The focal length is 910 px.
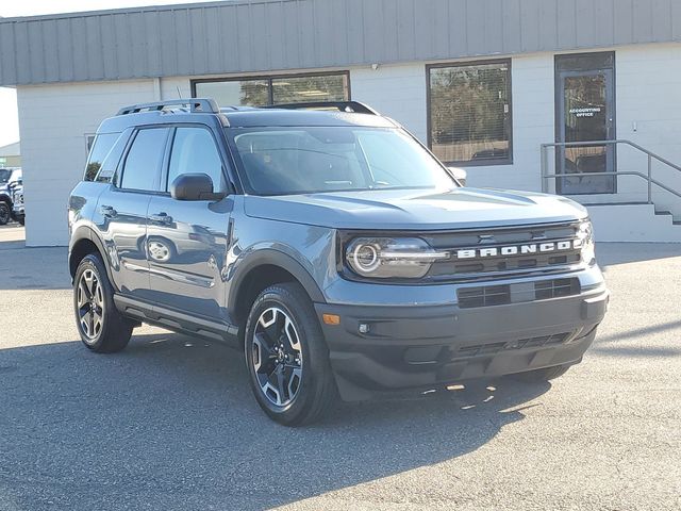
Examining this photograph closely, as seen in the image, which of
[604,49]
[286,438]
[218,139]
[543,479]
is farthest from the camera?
[604,49]

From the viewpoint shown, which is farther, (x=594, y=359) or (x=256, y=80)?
(x=256, y=80)

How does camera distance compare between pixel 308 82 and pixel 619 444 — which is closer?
pixel 619 444

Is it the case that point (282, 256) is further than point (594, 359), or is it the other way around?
point (594, 359)

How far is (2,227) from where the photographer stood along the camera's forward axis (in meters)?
28.5

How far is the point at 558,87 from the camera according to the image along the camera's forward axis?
16438 millimetres

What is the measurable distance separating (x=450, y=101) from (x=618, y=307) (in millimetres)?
8529

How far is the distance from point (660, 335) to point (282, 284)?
3.83m

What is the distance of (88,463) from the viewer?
4.83 metres

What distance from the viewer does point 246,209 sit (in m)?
5.62

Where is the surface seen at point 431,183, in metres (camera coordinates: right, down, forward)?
(0.63, -0.50, 6.36)

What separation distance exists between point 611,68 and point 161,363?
38.1ft

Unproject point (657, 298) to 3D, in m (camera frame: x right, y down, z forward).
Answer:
(3.33, 0.45, 9.58)

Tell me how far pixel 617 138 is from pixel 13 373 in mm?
12113

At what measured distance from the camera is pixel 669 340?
24.4 feet

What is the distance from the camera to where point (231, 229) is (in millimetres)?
5688

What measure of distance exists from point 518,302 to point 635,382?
1.66m

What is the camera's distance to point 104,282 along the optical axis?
7.42 m

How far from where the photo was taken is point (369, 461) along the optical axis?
4.70m

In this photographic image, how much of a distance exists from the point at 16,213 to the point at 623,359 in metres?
25.4

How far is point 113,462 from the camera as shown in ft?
15.9

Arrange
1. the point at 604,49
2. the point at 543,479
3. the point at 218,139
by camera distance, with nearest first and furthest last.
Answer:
the point at 543,479
the point at 218,139
the point at 604,49

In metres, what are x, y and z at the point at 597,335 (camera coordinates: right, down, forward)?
(2.19, 0.68, 7.75)
